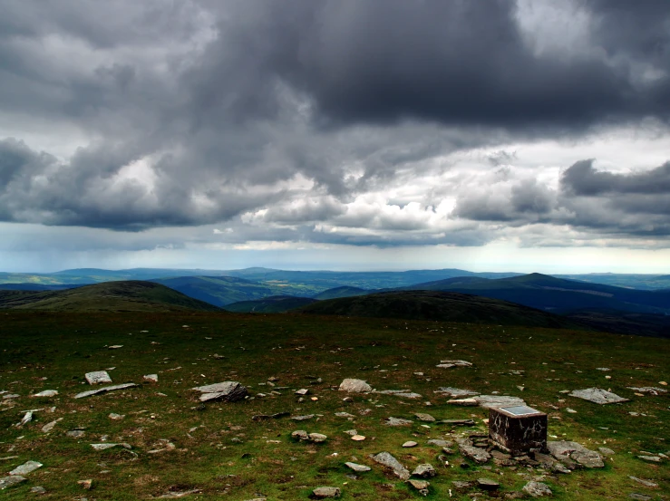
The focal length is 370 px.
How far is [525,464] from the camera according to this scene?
10992mm

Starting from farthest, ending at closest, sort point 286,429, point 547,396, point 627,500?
point 547,396, point 286,429, point 627,500

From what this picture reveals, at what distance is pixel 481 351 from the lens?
29484 millimetres

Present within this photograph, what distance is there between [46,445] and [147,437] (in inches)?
121

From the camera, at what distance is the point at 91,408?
630 inches

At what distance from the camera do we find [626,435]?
13.6 meters

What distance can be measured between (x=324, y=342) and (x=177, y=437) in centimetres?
1935

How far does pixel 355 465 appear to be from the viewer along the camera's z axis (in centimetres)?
1070

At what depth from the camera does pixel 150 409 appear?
1597cm

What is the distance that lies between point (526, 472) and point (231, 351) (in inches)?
876

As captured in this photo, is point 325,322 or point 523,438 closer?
point 523,438

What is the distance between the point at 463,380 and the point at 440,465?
11294 millimetres

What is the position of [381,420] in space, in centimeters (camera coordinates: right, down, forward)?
(186, 685, 1482)

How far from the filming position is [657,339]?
128 feet

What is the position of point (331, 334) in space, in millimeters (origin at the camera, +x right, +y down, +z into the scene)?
(-355, 8263, 36156)

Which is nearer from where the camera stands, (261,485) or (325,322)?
(261,485)

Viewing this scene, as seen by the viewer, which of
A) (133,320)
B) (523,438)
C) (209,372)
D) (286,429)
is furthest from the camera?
(133,320)

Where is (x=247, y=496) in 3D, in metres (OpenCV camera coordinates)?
(-2.17, 6.08, 9.09)

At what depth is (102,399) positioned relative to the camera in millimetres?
17172

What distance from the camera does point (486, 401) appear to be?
1689 centimetres

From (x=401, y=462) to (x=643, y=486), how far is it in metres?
6.37

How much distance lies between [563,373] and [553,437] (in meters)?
11.6

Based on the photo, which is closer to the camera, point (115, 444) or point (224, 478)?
point (224, 478)
